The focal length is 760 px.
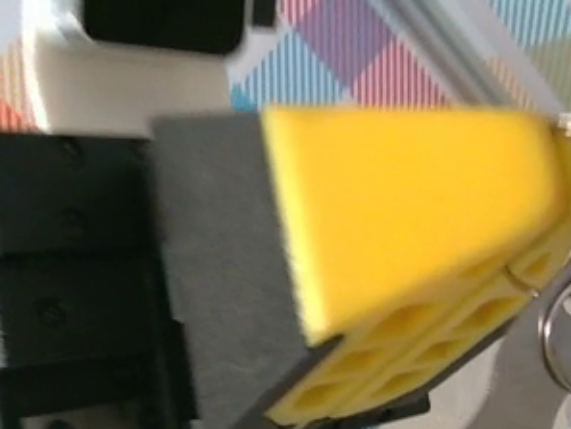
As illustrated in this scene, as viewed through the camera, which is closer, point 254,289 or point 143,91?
point 254,289

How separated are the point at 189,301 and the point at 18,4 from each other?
0.655 m

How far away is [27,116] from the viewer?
702mm

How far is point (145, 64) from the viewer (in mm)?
164

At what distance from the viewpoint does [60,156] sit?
140 mm

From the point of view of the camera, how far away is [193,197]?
12.2cm

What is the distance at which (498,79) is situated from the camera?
2.839ft

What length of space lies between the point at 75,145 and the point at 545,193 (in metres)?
0.085

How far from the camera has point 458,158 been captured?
0.100 meters

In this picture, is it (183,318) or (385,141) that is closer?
(385,141)

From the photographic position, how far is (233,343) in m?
0.114

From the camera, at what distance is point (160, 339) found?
0.142 metres

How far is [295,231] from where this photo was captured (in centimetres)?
10.1

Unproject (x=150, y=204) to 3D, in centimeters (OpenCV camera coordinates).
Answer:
(-2.6, -0.2, 14.7)

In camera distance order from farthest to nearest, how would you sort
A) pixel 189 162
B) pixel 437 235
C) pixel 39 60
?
1. pixel 39 60
2. pixel 189 162
3. pixel 437 235

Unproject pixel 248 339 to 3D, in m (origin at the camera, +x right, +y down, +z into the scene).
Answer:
(-0.005, 0.019, 0.111)

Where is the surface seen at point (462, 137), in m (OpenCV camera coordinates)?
(0.023, -0.010, 0.101)

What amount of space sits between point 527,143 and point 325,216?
0.090ft

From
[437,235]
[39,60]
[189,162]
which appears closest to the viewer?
[437,235]

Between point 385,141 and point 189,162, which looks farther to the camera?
point 189,162

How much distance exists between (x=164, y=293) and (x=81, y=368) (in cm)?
2.1

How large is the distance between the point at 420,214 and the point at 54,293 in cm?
7.0
